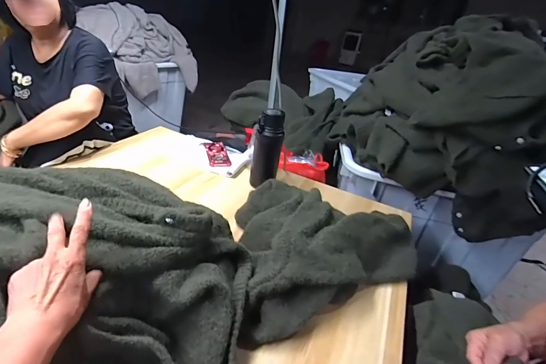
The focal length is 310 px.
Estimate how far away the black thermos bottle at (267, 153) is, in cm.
94.0
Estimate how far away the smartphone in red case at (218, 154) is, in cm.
111.4
